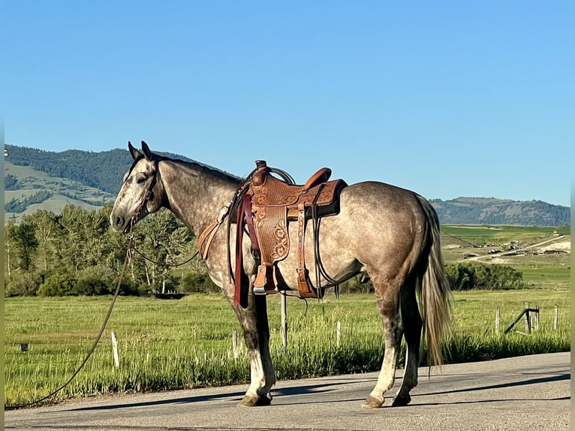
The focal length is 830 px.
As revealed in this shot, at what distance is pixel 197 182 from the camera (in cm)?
1073

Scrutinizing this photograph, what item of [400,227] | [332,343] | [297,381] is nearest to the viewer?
[400,227]

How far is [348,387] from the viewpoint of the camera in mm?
12484

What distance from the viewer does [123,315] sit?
5188 cm

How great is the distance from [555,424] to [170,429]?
12.0ft

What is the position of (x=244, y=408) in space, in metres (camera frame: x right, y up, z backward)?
(-0.50, -2.23, -9.60)

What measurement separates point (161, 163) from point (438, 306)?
13.1 ft

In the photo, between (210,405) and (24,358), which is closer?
(210,405)

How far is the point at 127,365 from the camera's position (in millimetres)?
18812

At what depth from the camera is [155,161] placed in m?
10.7

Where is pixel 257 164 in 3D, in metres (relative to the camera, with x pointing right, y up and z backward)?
(-0.38, 0.65, -10.45)

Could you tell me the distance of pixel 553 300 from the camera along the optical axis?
62062 millimetres

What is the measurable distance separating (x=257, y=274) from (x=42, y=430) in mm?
2960

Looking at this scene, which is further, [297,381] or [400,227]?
[297,381]

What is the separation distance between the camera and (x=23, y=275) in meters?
76.4

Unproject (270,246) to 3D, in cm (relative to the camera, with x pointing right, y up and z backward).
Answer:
(-20, -37, -975)

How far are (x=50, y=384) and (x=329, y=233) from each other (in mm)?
8886

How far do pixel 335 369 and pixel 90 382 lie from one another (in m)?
4.70

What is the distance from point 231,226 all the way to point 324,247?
4.21 ft

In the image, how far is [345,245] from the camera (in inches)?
371

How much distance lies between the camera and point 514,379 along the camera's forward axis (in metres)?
12.8

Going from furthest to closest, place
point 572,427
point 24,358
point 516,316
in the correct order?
point 516,316, point 24,358, point 572,427

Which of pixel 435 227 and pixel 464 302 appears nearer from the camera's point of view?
pixel 435 227
